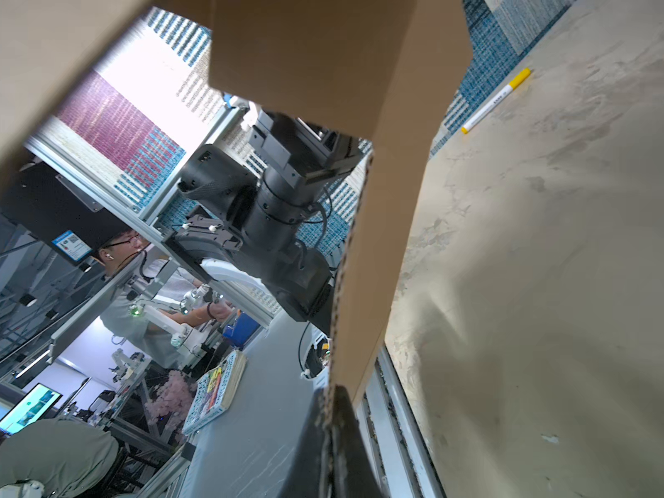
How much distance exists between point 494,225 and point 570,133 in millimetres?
142

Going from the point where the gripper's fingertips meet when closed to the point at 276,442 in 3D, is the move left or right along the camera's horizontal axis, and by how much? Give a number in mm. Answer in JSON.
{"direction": "left", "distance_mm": 82}

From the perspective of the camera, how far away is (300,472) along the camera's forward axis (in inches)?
2.46

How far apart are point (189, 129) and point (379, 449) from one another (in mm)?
691

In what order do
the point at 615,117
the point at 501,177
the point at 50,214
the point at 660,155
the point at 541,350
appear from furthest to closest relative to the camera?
the point at 50,214, the point at 501,177, the point at 615,117, the point at 660,155, the point at 541,350

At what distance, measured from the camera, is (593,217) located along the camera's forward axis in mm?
260

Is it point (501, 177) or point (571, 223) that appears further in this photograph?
point (501, 177)

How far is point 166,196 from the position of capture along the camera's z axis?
2.241ft

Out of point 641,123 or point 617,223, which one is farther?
point 641,123

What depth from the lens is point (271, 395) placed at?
51.8 cm

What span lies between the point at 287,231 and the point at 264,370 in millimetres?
409

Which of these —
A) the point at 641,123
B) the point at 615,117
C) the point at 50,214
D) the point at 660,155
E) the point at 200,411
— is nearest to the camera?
the point at 660,155

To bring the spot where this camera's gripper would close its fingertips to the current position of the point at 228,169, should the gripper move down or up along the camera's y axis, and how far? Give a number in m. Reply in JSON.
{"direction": "up", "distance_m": 0.127}

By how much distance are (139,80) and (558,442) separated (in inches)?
33.26

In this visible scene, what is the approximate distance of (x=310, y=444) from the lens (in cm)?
7.0

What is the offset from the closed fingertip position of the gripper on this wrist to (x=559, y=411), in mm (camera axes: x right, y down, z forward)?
(156, 54, 98)

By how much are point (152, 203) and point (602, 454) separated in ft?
2.700

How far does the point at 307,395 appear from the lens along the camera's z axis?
0.428m

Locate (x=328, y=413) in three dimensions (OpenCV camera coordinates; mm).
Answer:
(-1, 44, 80)

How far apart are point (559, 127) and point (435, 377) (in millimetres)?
348

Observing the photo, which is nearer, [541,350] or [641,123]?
[541,350]

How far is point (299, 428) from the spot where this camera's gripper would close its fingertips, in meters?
0.354

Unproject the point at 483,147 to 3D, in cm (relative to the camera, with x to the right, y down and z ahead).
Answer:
(26.7, -16.7, 49.6)

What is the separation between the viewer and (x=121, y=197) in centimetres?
68.5

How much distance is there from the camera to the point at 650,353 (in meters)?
0.177

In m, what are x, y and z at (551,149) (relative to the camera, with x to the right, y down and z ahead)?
(0.280, -0.119, 0.359)

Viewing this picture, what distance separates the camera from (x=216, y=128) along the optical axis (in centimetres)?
63.8
